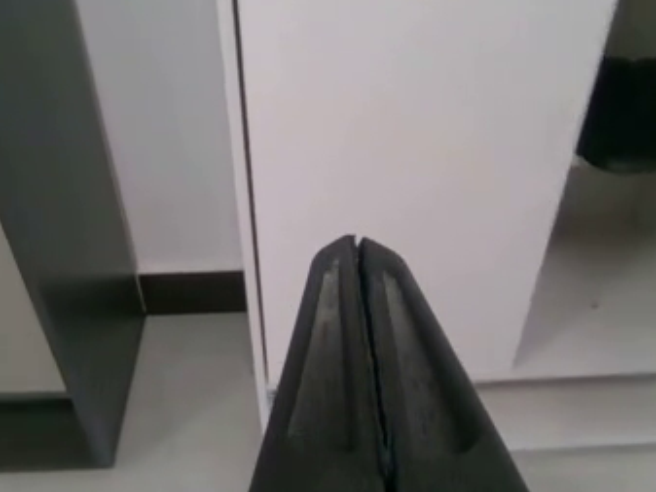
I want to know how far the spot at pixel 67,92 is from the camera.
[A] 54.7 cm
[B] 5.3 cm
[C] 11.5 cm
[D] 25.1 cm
[A]
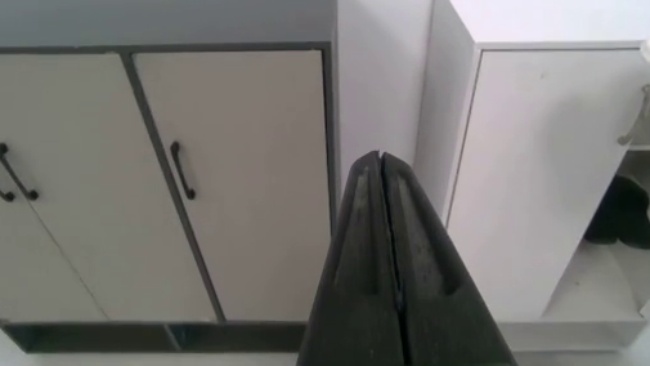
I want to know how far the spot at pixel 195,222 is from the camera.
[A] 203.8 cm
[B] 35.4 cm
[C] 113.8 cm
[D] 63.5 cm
[D]
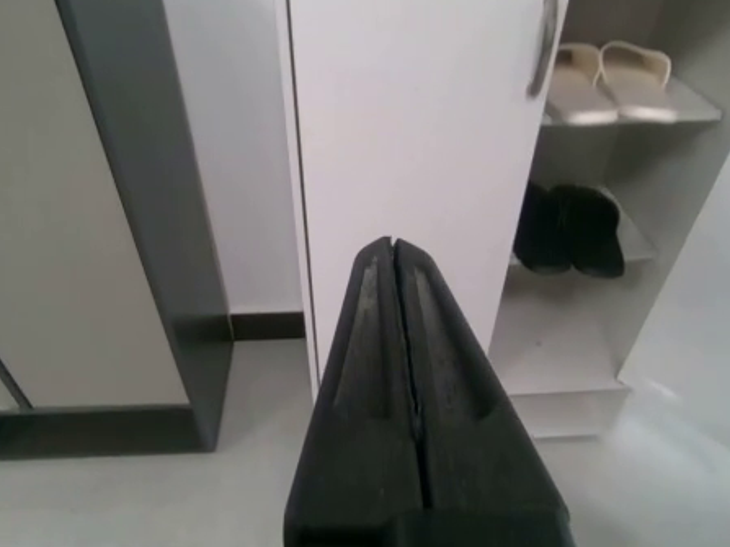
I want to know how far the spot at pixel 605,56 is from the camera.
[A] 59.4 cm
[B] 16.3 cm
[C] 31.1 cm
[A]
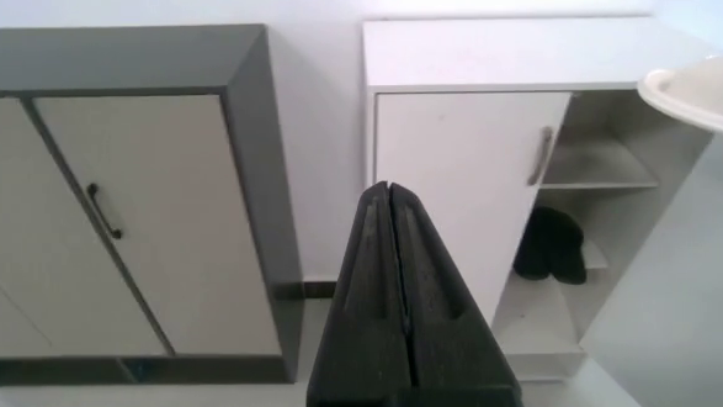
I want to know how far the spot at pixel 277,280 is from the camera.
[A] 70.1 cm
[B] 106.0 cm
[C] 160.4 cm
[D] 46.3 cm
[A]
